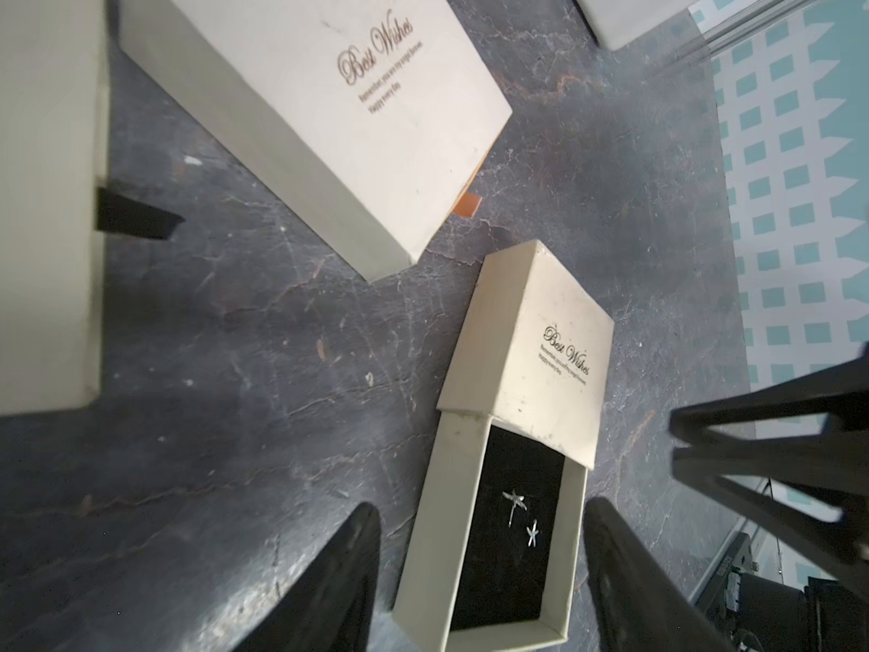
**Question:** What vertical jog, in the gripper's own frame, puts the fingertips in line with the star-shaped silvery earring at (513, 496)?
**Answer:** 6.2 centimetres down

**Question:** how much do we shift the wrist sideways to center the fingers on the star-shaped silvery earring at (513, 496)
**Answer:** 1.6 centimetres right

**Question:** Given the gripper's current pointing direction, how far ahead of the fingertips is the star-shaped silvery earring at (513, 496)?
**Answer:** About 5.7 centimetres

